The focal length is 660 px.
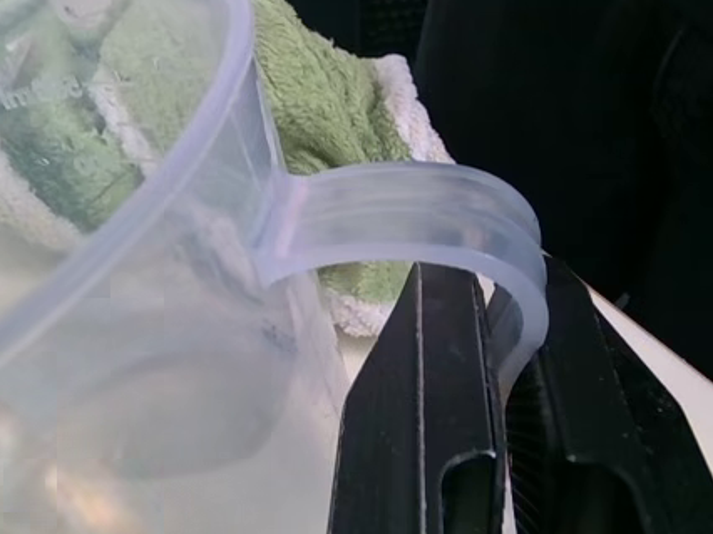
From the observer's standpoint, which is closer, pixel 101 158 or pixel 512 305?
pixel 512 305

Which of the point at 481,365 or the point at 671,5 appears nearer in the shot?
the point at 481,365

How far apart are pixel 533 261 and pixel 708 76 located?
0.21 metres

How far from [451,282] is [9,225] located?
0.485 feet

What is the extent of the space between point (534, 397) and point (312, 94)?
0.14 meters

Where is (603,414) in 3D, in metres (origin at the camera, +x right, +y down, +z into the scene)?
(0.024, 0.014, 0.063)

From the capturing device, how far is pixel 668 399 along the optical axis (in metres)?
0.07

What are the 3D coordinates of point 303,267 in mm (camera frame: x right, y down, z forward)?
(-6, 0, 77)

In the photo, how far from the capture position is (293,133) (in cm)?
18.9

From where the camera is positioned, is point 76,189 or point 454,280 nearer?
point 454,280

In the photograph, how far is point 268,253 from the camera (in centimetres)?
7.6

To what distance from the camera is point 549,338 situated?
7.0 cm

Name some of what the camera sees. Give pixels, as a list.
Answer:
- jug handle (397, 208)

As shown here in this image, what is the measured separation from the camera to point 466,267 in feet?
0.24

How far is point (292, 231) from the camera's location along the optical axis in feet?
0.25

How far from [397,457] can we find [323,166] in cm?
14.4

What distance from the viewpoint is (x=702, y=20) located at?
232 millimetres

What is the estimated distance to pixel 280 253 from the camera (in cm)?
7.6
